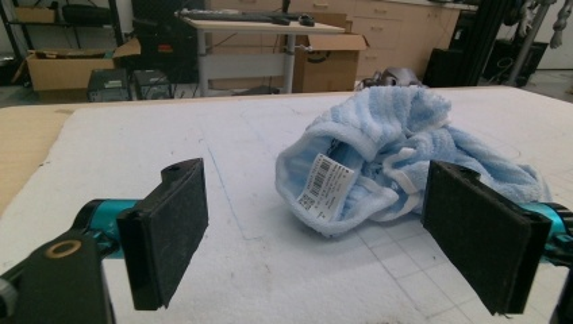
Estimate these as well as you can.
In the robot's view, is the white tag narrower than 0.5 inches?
no

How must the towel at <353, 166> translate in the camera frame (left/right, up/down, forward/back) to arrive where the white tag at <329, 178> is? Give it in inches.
0.6 inches to the left; 0.3 inches down; 0.2 inches back

